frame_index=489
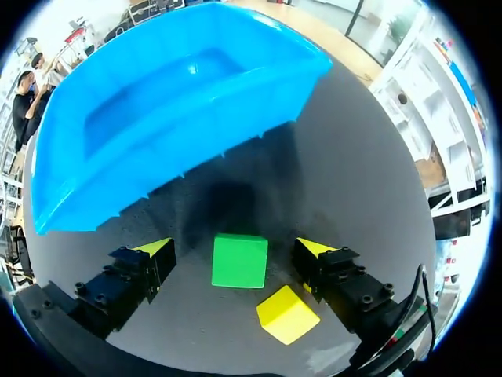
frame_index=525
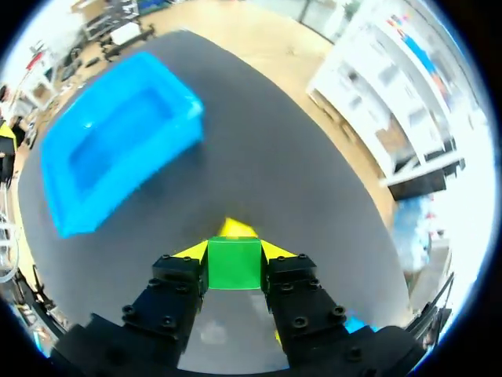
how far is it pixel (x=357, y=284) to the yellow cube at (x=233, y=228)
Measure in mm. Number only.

255

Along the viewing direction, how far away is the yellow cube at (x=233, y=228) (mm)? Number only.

168

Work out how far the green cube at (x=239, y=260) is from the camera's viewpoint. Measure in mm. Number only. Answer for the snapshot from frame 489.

82

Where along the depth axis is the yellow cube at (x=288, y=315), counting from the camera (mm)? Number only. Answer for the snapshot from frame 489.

70

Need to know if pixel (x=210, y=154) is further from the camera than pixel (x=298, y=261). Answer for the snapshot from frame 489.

Yes.

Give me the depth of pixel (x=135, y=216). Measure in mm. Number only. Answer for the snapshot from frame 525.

180

